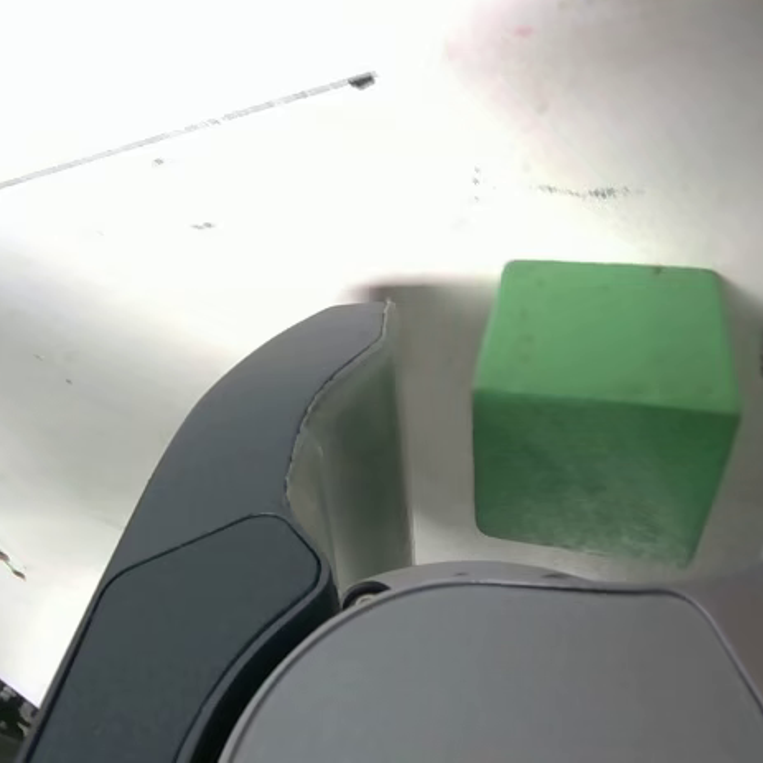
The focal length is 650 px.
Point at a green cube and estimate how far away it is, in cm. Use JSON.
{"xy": [605, 399], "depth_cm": 10.0}
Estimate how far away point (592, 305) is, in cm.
11.7
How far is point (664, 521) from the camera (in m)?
0.108
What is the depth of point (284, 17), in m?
0.113
